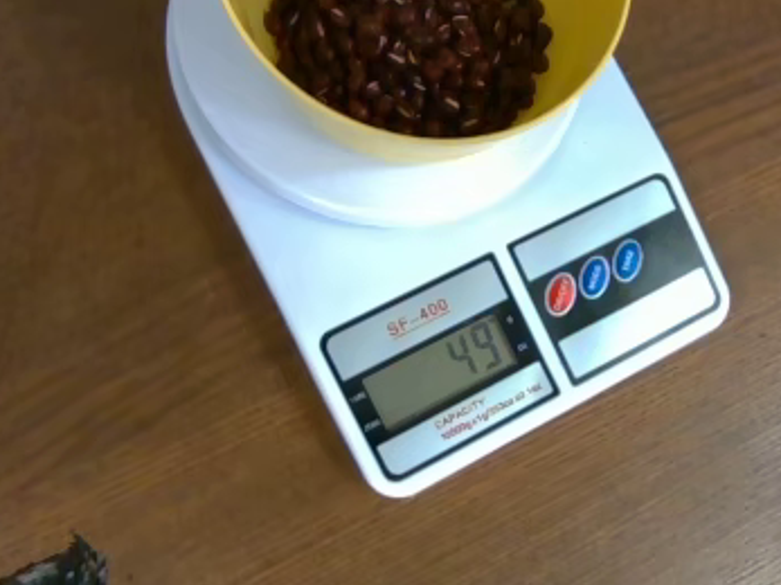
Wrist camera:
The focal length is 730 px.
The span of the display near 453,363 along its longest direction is 5 centimeters.
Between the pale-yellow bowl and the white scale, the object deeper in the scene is the white scale.
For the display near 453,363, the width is 2 centimeters.
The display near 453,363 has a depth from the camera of 25 centimeters.
